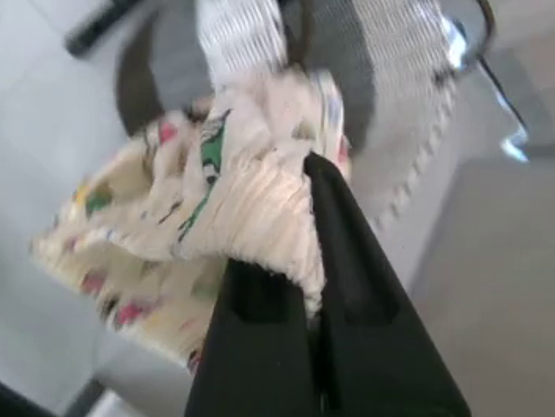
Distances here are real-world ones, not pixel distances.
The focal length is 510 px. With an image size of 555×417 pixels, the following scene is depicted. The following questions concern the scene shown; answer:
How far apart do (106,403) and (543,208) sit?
107.2 cm

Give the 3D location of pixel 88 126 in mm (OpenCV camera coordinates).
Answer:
(-326, -140, 853)

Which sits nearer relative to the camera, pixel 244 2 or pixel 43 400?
pixel 244 2

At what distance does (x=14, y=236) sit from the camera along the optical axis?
78.7 cm

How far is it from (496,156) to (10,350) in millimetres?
1308

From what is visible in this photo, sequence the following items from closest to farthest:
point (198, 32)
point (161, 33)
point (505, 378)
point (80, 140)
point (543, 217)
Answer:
point (198, 32) < point (161, 33) < point (80, 140) < point (505, 378) < point (543, 217)

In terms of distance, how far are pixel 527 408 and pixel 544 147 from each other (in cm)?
96.4

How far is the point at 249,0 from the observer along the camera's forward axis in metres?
0.535

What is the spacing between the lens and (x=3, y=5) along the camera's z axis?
78.1 centimetres

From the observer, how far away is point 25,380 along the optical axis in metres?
0.778

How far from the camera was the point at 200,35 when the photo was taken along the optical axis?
62.5cm

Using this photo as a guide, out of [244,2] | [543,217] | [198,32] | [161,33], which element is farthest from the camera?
[543,217]

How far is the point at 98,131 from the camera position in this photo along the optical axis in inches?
33.93

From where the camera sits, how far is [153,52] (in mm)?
744

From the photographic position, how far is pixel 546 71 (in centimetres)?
148.7

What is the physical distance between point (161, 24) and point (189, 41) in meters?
0.106

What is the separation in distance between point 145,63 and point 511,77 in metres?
1.217

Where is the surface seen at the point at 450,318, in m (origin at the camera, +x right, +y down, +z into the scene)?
(0.387, 0.247, 1.187)

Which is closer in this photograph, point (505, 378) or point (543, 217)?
point (505, 378)

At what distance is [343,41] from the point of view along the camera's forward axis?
0.849 metres

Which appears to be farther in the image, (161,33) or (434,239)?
(434,239)

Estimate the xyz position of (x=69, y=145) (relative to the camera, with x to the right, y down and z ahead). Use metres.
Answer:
(-0.351, -0.106, 0.835)

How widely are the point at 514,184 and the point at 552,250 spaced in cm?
26.5
